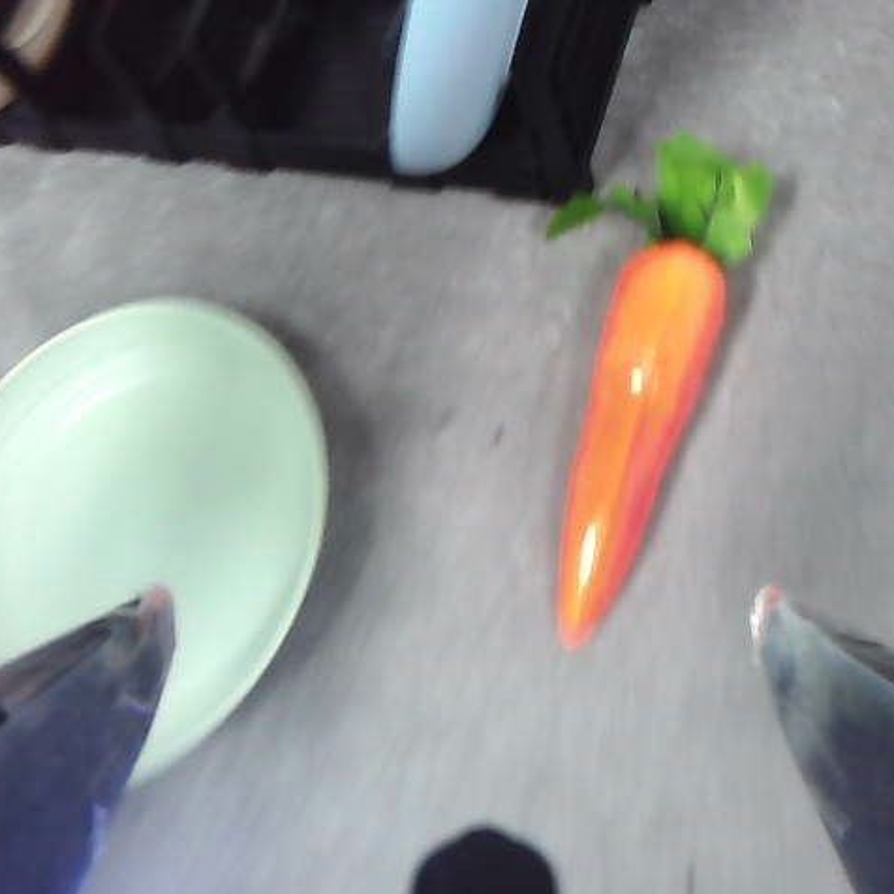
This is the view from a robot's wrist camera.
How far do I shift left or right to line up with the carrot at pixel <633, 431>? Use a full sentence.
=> The lateral offset of the carrot at pixel <633, 431> from the gripper fingertips is 5.6 cm right.
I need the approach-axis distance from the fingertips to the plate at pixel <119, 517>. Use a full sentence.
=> The approach-axis offset between the TCP and the plate at pixel <119, 517> is 22.7 cm.
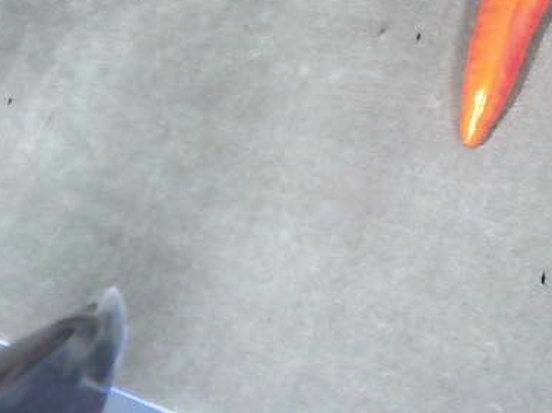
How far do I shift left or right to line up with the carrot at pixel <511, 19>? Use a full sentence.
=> The lateral offset of the carrot at pixel <511, 19> from the gripper fingertips is 8.7 cm right.
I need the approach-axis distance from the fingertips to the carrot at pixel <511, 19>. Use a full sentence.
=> The approach-axis offset between the TCP and the carrot at pixel <511, 19> is 25.4 cm.
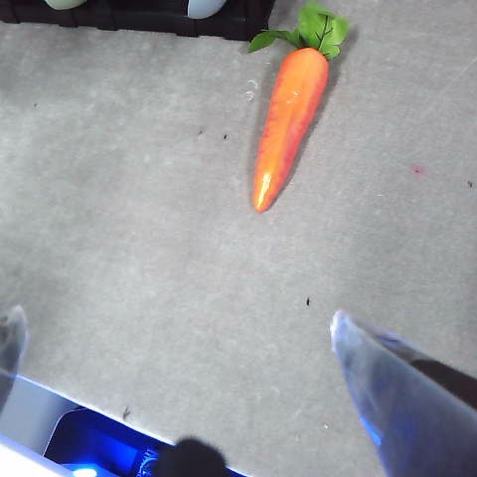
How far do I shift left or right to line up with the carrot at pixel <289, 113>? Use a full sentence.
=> The lateral offset of the carrot at pixel <289, 113> from the gripper fingertips is 8.7 cm right.
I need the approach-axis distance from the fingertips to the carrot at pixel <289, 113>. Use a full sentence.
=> The approach-axis offset between the TCP and the carrot at pixel <289, 113> is 25.8 cm.
